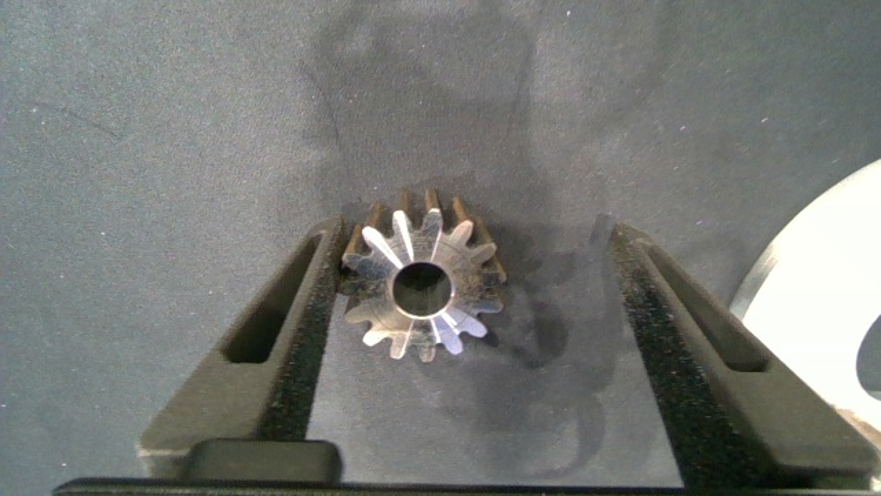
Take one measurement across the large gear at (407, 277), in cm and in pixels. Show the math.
Real span ≈ 3.6 cm
Edge pixels: (354, 280), (502, 272)
Span in pixels = √((502 - 354)² + (280 - 272)²) = 148 px
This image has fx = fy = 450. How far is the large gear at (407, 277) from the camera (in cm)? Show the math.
Distance from the camera = focal length × real span / span in pixels = 450 × 3.6 / 148 = 10.9 cm
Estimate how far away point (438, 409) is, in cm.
15.7
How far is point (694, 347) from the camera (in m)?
0.082
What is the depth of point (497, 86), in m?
0.122
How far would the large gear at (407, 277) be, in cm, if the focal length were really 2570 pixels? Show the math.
Distance from the camera = focal length × real span / span in pixels = 2570 × 3.6 / 148 = 62.5 cm
